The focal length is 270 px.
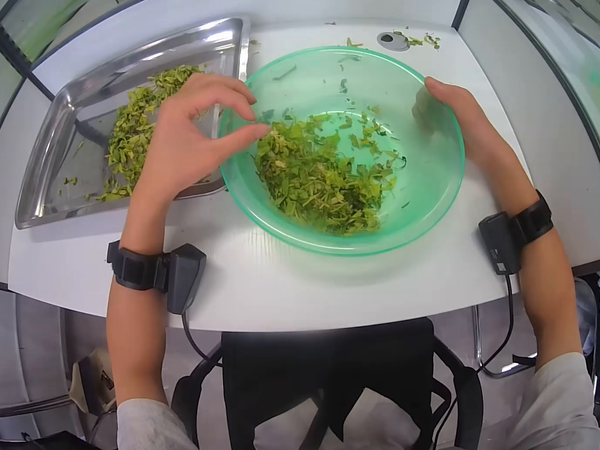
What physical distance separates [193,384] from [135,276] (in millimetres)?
278

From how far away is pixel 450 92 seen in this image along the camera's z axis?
210 millimetres

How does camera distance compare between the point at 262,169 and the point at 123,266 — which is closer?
the point at 123,266

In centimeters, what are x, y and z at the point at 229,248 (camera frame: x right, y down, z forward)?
(-7.4, 2.5, 27.3)

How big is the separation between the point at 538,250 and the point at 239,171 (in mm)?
321

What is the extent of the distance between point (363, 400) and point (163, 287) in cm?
35.9

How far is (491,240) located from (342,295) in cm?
17.5

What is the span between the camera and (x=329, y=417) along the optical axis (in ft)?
1.190

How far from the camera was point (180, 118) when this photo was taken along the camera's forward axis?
0.598 feet

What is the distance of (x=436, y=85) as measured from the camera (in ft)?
0.708

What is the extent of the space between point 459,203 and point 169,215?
1.133 ft

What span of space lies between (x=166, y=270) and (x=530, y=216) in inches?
14.93

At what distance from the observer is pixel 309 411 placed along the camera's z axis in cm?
38.1

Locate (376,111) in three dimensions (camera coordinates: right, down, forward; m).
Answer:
(0.095, -0.141, 0.303)

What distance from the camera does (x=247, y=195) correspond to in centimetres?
21.7

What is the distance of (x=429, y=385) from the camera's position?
399 mm

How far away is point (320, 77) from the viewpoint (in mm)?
334

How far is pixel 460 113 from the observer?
213 mm

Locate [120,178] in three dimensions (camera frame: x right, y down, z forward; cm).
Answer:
(-26.5, -6.4, 32.3)
